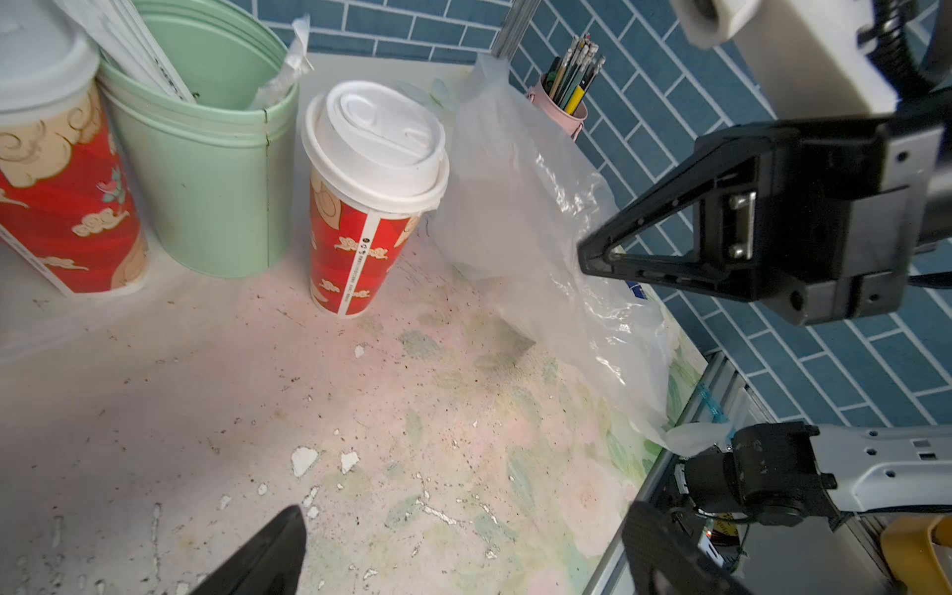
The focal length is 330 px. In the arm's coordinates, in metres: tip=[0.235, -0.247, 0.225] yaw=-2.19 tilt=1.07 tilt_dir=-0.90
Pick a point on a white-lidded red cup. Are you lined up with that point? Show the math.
White-lidded red cup: pixel (375, 139)
Going straight down, the gripper lands at: (340, 522)
Error right in the picture ≈ -0.043 m (as if seen from straight overhead; perspective puts the point's pixel right of the landing spot)
Error up in the picture ≈ 0.177 m
Picture right, in the arm's axes = (cos(yaw), sin(yaw)) = (cos(-2.19), sin(-2.19)) = (-0.580, -0.814)
Picture up, in the arm's axes = (-sin(yaw), cos(yaw)) = (0.814, -0.580)
Move = error right · picture right + error up · picture up = -0.043 · (-0.580, -0.814) + 0.177 · (0.814, -0.580) = (0.169, -0.068) m
Target = tip + move = (0.235, -0.247) + (0.169, -0.068) = (0.404, -0.315) m
Distance to move = √(0.169² + (-0.068)²) = 0.182 m
Lined up (within 0.02 m)? 0.182 ≥ 0.02, so no
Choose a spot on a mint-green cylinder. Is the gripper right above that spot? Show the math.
Mint-green cylinder: pixel (209, 153)
Going straight down, the gripper lands at: (340, 522)
Error right in the picture ≈ -0.130 m
Error up in the picture ≈ 0.180 m
Picture right, in the arm's axes = (cos(yaw), sin(yaw)) = (cos(-2.19), sin(-2.19)) = (-0.580, -0.814)
Picture up, in the arm's axes = (-sin(yaw), cos(yaw)) = (0.814, -0.580)
Move = error right · picture right + error up · picture up = -0.130 · (-0.580, -0.814) + 0.180 · (0.814, -0.580) = (0.222, 0.001) m
Target = tip + move = (0.235, -0.247) + (0.222, 0.001) = (0.457, -0.246) m
Distance to move = √(0.222² + 0.001²) = 0.222 m
Lined up (within 0.02 m)? 0.222 ≥ 0.02, so no
